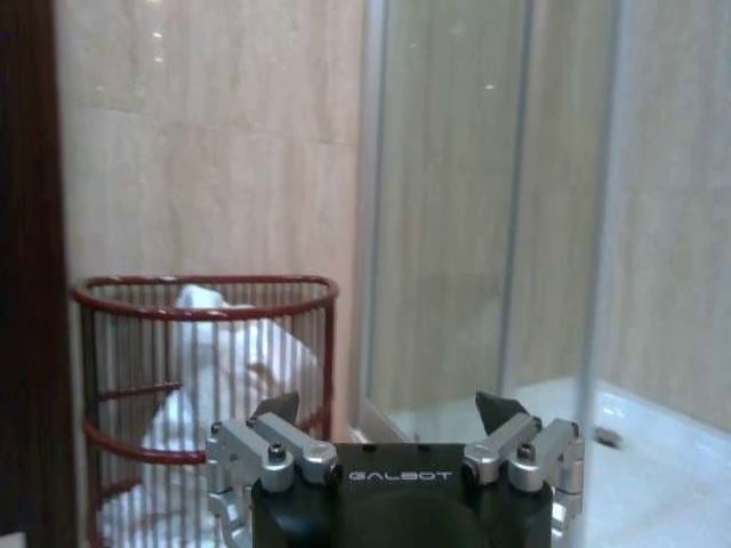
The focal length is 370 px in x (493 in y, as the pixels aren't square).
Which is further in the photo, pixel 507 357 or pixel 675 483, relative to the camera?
pixel 675 483

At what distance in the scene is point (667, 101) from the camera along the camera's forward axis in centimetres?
100.3

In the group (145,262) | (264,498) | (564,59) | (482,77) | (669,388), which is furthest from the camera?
(669,388)

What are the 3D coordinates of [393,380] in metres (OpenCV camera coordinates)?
(0.047, 0.144, 0.714)

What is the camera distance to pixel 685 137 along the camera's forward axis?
0.967 m

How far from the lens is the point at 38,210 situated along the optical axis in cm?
53.3

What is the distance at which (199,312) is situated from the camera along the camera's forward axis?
1.444 feet

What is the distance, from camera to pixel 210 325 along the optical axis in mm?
457

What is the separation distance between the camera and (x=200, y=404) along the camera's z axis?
0.470 m

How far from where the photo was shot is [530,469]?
126mm

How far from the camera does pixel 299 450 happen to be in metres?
0.135

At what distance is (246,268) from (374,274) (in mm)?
247

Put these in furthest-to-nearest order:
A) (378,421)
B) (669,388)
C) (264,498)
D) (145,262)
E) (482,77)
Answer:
(669,388) > (378,421) > (145,262) > (482,77) > (264,498)

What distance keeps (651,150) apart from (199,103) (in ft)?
3.779

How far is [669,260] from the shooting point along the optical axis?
0.986m

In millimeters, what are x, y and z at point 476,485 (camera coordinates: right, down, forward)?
(37, 53, 128)

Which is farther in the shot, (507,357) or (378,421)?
(378,421)

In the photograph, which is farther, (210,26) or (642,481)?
(642,481)

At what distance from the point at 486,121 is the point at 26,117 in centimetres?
63.9

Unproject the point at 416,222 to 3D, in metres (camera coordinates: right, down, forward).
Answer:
(0.082, -0.077, 0.646)

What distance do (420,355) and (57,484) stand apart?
599 millimetres

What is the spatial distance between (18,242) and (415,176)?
1.987 ft

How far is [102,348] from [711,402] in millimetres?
1310
